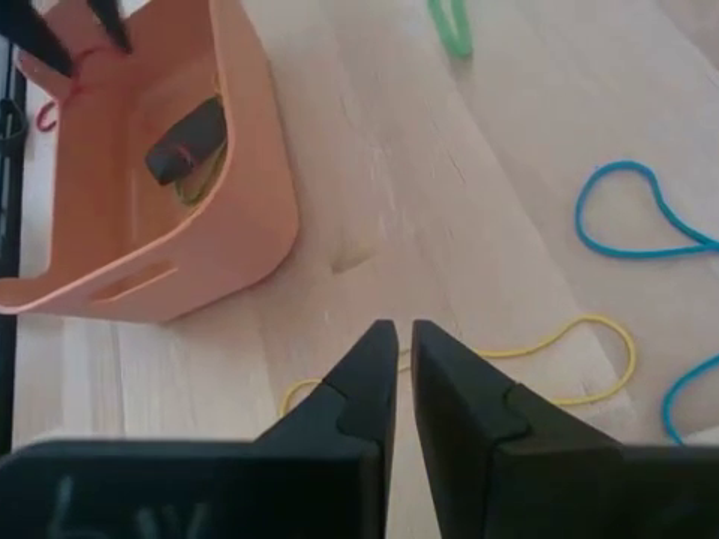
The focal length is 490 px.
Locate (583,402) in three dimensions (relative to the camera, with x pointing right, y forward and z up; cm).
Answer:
(8.3, 18.1, -4.9)

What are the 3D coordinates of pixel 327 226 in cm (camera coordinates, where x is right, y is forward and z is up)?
(-1.7, 25.5, 2.2)

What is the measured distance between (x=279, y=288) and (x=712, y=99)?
21.1cm

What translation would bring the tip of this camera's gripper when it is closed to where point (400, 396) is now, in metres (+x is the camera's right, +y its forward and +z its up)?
(0.008, 0.100, -0.036)

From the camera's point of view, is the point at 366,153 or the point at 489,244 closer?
the point at 489,244

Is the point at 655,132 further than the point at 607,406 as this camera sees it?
Yes

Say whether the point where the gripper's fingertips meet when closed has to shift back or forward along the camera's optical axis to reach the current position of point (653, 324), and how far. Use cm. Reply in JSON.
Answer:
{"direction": "forward", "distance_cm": 7.1}

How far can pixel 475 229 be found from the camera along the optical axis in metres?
0.222

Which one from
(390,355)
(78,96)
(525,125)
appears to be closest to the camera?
(390,355)

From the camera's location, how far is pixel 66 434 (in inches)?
10.93

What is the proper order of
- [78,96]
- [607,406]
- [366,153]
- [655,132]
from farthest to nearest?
[78,96] > [366,153] > [655,132] > [607,406]

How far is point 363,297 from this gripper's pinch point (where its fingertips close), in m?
0.123

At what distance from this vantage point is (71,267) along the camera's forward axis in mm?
262

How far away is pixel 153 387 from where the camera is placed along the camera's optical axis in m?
0.264

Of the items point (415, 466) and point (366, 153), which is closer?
point (415, 466)

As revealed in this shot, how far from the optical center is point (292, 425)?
62 mm

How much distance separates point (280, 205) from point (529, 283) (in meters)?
0.117

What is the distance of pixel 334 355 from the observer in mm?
228

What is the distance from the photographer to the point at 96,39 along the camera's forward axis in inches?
11.80

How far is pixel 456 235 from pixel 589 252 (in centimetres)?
5.6

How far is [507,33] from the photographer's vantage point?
0.826 feet

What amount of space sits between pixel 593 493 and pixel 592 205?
18.4 centimetres

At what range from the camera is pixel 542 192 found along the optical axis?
0.215 meters

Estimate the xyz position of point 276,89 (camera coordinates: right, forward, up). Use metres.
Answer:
(-0.053, 0.306, 0.114)

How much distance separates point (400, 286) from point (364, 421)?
16.4 centimetres

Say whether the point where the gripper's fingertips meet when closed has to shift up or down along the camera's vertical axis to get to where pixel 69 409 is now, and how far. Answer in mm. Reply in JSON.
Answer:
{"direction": "down", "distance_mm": 64}

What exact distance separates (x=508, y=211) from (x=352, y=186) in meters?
0.082
